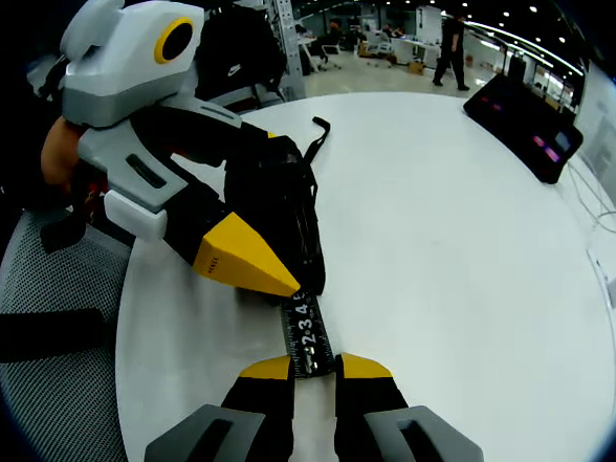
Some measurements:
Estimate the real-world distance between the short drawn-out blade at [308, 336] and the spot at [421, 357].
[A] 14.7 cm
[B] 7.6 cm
B
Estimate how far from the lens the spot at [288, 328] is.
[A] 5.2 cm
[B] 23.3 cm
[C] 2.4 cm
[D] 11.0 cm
D
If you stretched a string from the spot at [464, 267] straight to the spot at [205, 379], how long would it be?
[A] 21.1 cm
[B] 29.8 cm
A
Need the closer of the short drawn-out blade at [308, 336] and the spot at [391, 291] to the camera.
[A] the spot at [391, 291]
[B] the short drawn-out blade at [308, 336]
B
